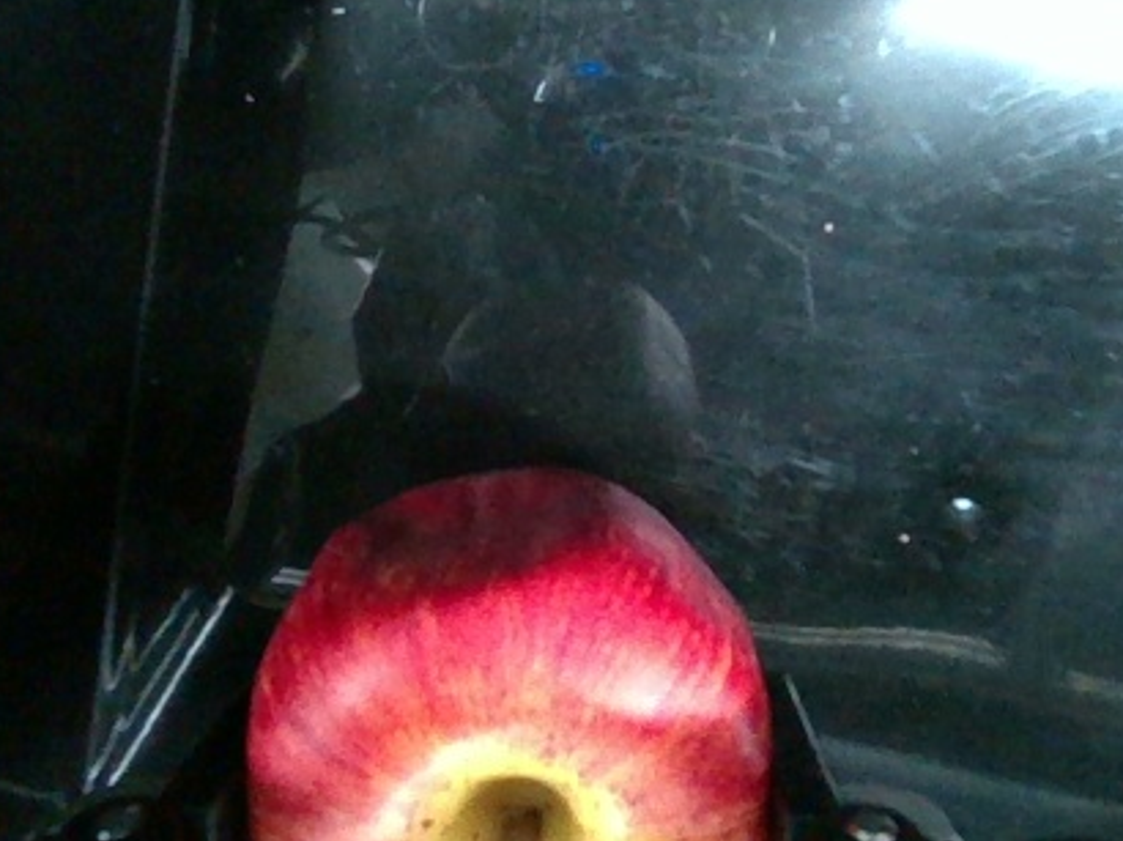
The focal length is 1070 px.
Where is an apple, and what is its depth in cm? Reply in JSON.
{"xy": [513, 738], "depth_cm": 11.8}
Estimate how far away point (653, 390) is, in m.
0.185
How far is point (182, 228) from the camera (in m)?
0.164
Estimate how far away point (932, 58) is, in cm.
16.5
